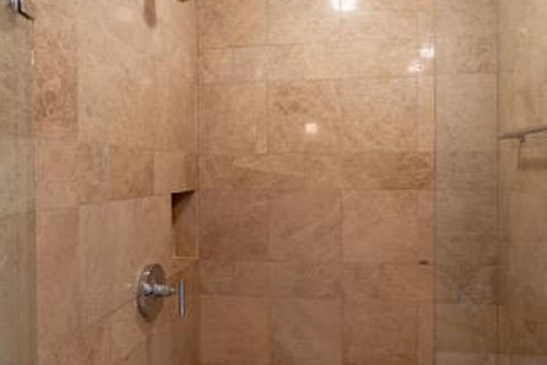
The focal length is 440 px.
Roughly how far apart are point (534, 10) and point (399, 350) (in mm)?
1353

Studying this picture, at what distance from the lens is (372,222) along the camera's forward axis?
1.87 meters

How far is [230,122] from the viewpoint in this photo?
6.43ft

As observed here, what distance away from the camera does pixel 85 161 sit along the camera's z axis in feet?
3.54

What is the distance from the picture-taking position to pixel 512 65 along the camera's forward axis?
1430 millimetres

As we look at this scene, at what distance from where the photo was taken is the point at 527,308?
4.51ft

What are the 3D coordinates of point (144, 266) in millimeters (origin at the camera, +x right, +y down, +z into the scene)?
(-420, 276, 1420)

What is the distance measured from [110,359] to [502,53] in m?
1.54

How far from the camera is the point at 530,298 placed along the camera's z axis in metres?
1.36

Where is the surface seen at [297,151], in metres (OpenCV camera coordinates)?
(0.11, -0.13, 1.91)

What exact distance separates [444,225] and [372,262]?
0.36 m

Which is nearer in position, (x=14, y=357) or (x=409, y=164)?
(x=14, y=357)

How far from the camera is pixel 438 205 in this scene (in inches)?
66.5

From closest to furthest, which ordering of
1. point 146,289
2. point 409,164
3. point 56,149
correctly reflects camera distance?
1. point 56,149
2. point 146,289
3. point 409,164

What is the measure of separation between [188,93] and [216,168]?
340 mm

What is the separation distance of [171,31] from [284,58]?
1.62 feet

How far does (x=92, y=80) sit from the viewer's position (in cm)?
112

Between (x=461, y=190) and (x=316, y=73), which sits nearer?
(x=461, y=190)

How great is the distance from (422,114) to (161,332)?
1339 mm

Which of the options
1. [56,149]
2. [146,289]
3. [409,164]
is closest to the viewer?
[56,149]

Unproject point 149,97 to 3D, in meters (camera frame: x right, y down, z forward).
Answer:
(-0.41, -0.28, 1.48)

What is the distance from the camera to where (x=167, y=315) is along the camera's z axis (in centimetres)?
160
